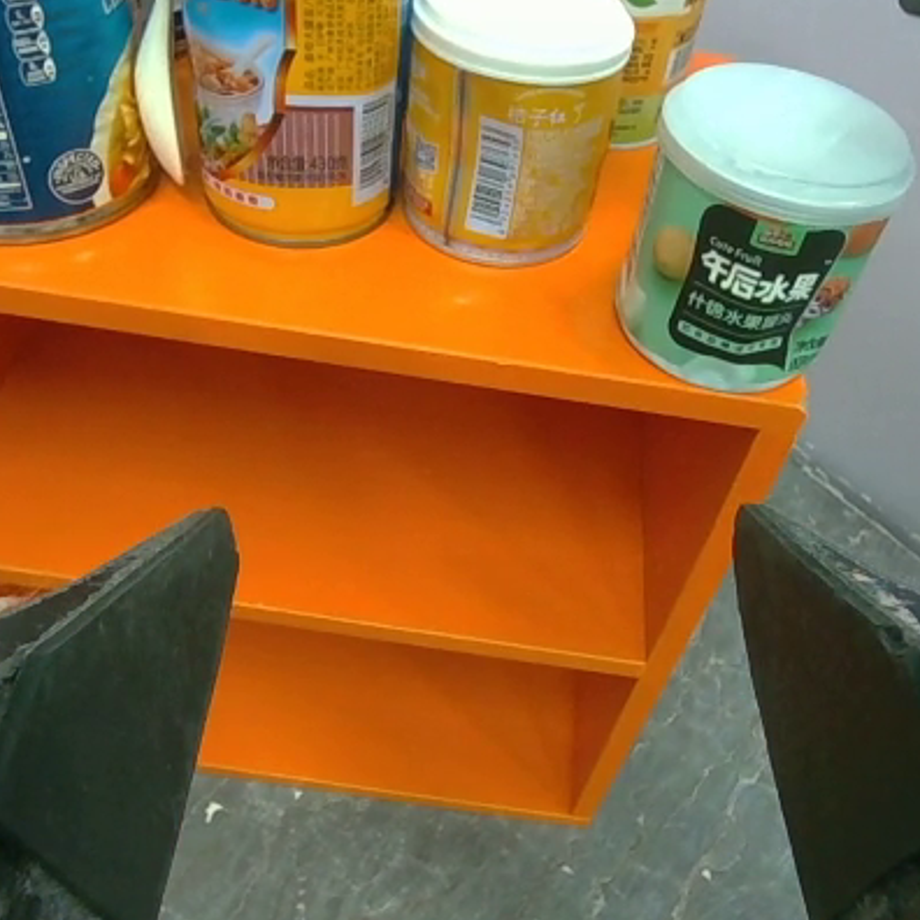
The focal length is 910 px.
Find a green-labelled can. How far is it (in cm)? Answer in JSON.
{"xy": [784, 177], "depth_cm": 22.2}
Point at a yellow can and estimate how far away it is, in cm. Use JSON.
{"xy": [519, 40], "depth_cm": 24.9}
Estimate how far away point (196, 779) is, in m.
0.507
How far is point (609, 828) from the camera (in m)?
0.516
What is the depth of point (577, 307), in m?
0.288
